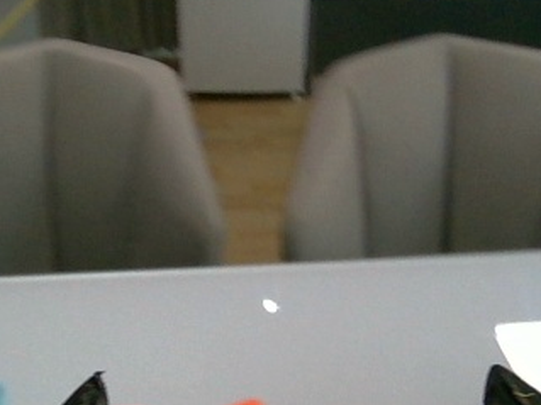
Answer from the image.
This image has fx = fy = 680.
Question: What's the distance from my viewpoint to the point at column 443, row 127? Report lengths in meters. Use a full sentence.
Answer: The camera sees the point at column 443, row 127 at a depth of 0.924 meters.

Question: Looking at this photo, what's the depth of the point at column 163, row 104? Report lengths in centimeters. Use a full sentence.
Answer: The point at column 163, row 104 is at a depth of 86.6 centimeters.

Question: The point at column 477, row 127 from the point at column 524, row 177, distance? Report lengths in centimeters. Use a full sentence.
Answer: The direct distance between the point at column 477, row 127 and the point at column 524, row 177 works out to 8.8 centimeters.

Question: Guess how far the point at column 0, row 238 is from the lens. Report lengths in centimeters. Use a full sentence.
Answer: Along the camera's viewing axis, the point at column 0, row 238 is 91.7 centimeters out.

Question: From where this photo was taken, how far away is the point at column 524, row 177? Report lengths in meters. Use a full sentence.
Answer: From the viewpoint of this photo, the point at column 524, row 177 is 0.901 meters away.

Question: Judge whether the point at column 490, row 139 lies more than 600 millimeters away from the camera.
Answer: Yes.

